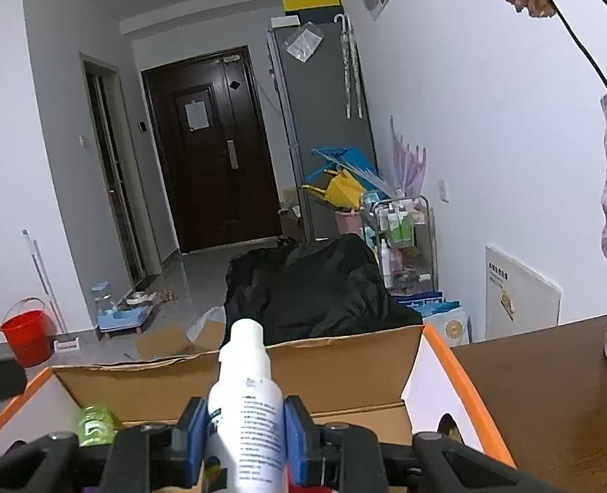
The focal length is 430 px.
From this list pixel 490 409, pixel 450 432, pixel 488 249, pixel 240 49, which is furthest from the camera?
pixel 240 49

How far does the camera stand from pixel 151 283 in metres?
3.556

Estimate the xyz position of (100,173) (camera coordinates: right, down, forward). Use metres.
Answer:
(-1.535, -0.600, 3.001)

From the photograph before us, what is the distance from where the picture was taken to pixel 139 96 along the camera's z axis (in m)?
4.110

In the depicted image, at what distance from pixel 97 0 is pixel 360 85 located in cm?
251.9

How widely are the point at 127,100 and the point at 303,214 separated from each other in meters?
2.213

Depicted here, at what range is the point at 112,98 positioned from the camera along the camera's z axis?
3.548 metres

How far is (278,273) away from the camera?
1.359m

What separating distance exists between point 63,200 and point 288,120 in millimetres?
1511

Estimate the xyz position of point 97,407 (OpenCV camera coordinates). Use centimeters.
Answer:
(-17.9, 13.8, 32.2)

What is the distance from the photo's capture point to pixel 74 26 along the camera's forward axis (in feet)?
8.897

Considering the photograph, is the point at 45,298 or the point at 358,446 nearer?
the point at 358,446

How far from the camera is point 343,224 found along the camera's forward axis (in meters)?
2.569

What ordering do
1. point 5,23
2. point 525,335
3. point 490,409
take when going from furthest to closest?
point 5,23, point 525,335, point 490,409

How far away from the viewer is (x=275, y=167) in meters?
4.469

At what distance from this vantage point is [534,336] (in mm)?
394

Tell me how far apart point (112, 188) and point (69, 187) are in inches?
31.66

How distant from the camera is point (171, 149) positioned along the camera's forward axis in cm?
434.5

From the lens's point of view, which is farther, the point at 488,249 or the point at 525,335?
the point at 488,249

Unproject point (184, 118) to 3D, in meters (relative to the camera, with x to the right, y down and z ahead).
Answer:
(-1.216, -1.384, 4.287)

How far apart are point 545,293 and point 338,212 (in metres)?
1.729

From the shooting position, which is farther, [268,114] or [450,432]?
[268,114]

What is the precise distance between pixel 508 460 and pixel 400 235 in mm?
1575
